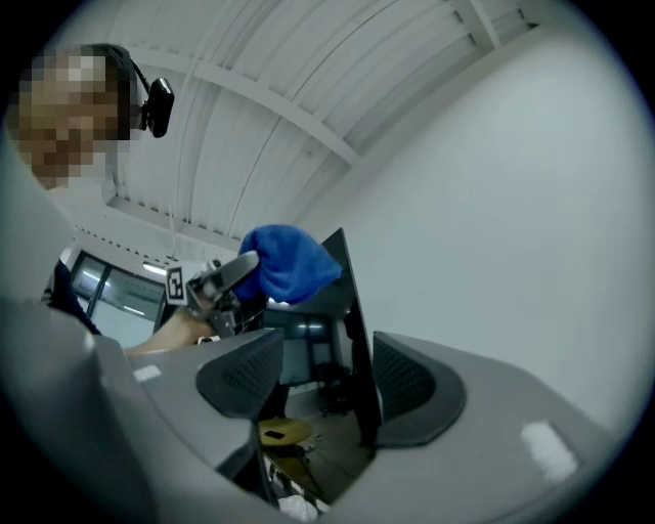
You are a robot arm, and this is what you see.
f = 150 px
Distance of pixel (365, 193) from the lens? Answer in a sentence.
The depth at pixel (365, 193) is 988 mm.
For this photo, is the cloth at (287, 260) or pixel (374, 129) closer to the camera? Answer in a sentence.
Between pixel (374, 129) and the cloth at (287, 260), the nearer to the camera turns out to be the cloth at (287, 260).
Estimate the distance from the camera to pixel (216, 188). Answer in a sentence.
As far as I can tell, pixel (216, 188) is 1334 mm from the camera.
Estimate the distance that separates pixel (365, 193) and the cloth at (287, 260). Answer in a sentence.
As the crow flies, pixel (365, 193) to the cloth at (287, 260) is 941 mm.
